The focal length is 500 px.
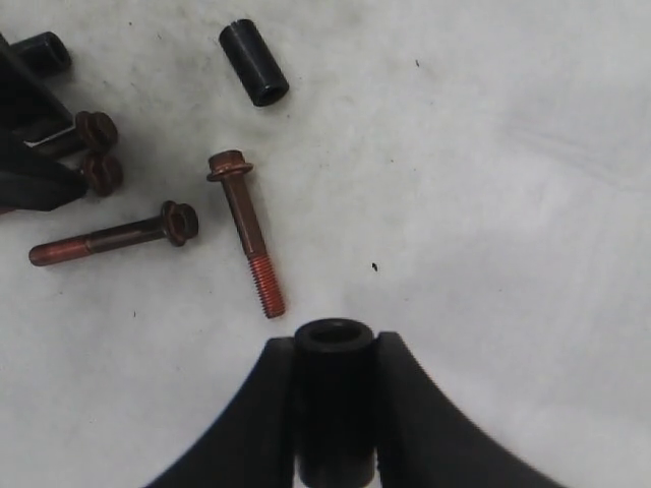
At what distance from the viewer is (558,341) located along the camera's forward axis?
0.663 ft

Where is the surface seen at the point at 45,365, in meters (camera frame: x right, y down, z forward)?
(-0.122, 0.061, 0.216)

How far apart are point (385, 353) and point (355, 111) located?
0.435 ft

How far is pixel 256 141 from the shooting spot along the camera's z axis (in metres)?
0.215

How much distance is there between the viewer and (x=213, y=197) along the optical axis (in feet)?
0.707

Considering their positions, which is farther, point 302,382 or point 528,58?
point 528,58

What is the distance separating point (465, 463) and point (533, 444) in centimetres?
15.6

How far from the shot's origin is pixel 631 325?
0.652ft

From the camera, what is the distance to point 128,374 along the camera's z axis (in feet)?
0.703

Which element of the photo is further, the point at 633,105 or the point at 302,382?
the point at 633,105

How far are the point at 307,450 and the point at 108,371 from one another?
142 mm

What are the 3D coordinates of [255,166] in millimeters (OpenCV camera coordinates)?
(-31, -24, 215)

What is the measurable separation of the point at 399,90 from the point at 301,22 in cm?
5.1

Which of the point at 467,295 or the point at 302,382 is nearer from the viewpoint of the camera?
the point at 302,382

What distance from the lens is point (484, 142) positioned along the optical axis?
0.683 ft

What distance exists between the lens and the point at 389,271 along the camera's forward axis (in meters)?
0.209

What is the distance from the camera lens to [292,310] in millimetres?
211
